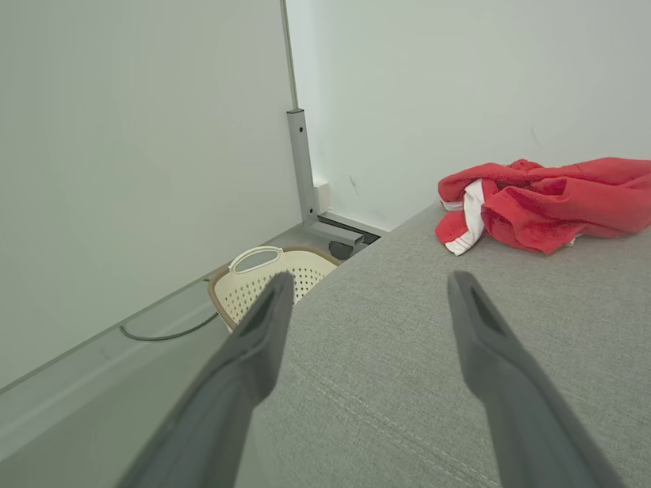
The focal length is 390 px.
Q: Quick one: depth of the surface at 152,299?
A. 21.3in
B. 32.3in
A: B
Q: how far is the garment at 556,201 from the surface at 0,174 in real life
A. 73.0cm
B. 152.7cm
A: A
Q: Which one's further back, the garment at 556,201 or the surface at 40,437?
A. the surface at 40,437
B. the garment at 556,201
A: A
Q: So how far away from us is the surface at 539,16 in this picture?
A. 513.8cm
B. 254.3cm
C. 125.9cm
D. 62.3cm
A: D
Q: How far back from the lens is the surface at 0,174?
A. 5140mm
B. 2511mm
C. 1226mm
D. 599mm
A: D
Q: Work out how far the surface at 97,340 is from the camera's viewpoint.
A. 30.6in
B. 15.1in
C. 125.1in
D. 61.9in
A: A
